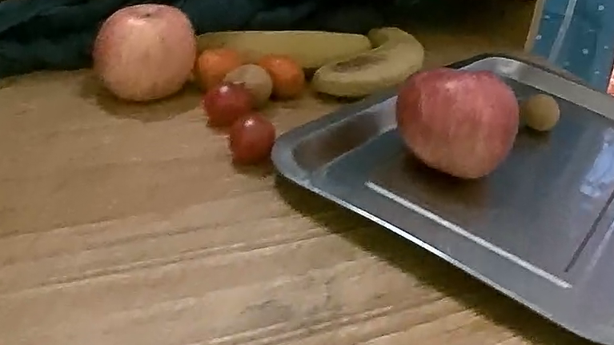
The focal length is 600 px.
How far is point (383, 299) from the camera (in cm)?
23.1
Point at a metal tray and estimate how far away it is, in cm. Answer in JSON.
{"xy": [583, 224], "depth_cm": 30.0}
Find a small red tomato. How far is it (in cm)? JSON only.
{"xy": [249, 134], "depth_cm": 29.4}
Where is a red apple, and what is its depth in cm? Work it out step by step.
Location: (458, 119)
Endpoints: (396, 118), (517, 129)
Apparent size = √((517 − 396)² + (129 − 118)²) = 121 px
Physical size ≈ 6.3 cm
Distance = focal length × physical size ÷ apparent size = 600 × 6.3 ÷ 121 = 31.2 cm
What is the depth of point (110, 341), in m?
0.192
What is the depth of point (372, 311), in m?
0.224
